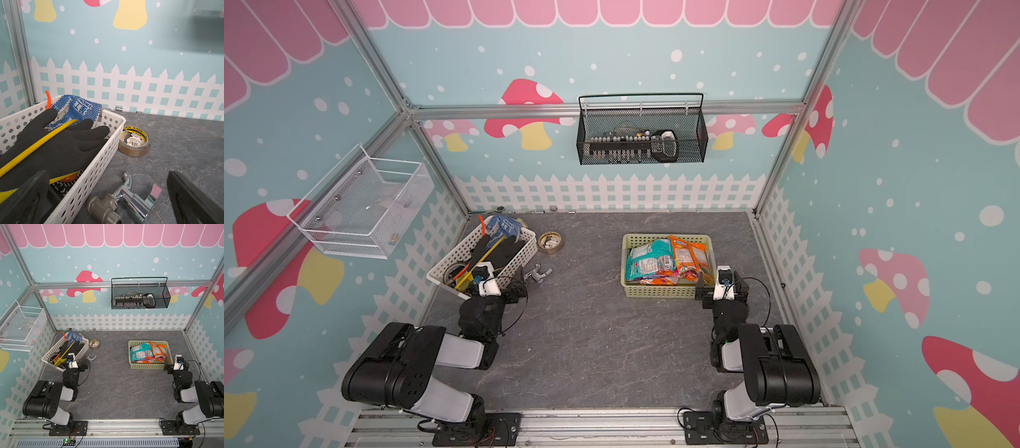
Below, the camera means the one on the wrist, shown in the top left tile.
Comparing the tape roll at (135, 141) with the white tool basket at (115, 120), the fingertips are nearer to the white tool basket.
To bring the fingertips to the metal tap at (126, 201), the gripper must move 33 mm right, 124 mm down and 52 mm forward.
